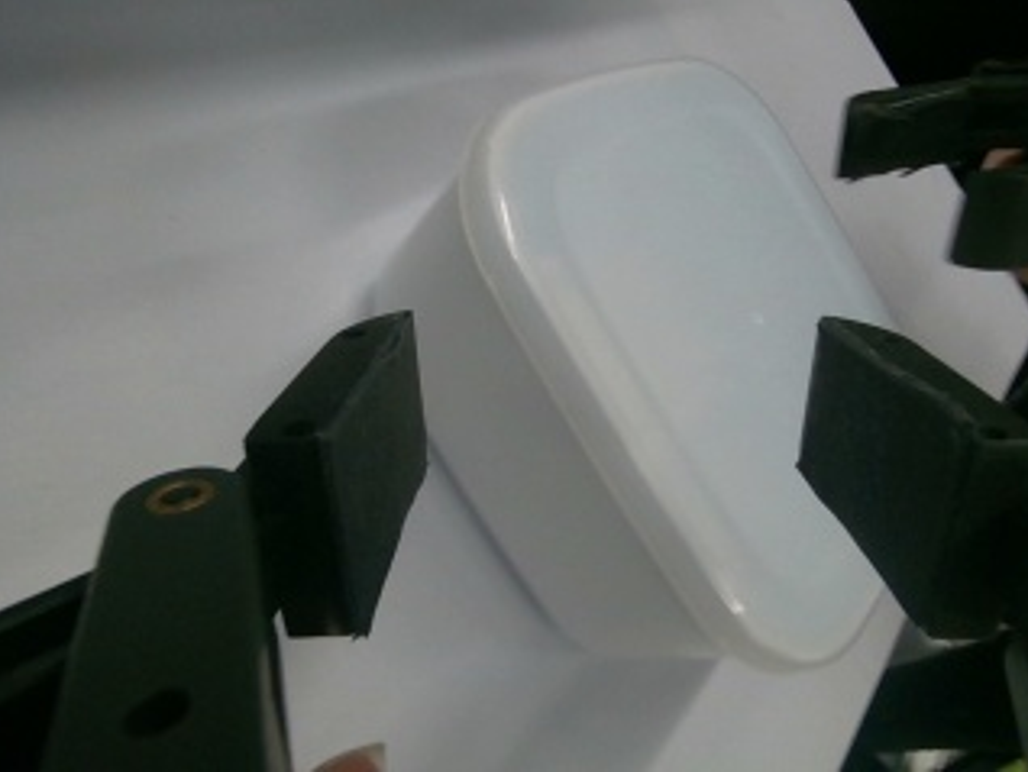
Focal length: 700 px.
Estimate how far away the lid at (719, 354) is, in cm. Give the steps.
Actual size: about 12.0 cm
Edge pixels: (565, 88), (868, 611)
Size in pixels = sqrt((868 - 565)^2 + (611 - 88)^2) = 604 px
Distance from the camera = focal length * actual size / size in pixels = 700 * 12.0 / 604 = 13.9 cm
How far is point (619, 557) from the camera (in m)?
0.143
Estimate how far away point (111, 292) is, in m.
0.135
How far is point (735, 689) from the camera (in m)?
0.206
